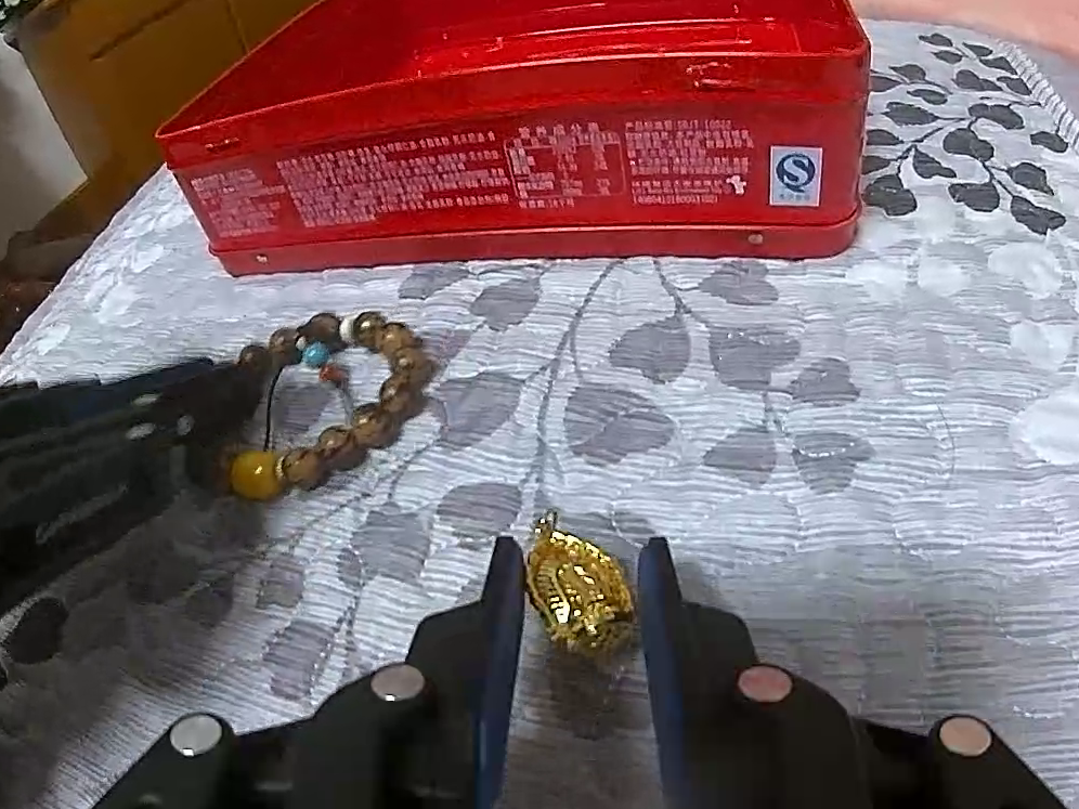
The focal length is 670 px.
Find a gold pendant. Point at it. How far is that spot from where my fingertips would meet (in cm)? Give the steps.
Where the fingertips would meet: pixel (587, 581), depth ~ 12.9 cm
Gold pendant: pixel (581, 595), depth ~ 11.9 cm
Ahead = object depth - fingertip depth = 11.9 - 12.9 = -1.0 cm
Right of the fingertips ~ -0.1 cm
Down from the fingertips ~ 0.0 cm
Straight-line distance = sqrt(ahead**2 + right**2 + down**2) = sqrt((-1.0)**2 + (-0.1)**2 + 0.0**2) = 1.0 cm
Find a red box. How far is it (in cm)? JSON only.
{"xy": [660, 86], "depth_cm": 15.9}
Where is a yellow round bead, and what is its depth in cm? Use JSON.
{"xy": [256, 477], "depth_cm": 16.0}
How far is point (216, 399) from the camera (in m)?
0.172
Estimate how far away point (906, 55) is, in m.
0.286
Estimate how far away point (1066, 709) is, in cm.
9.9
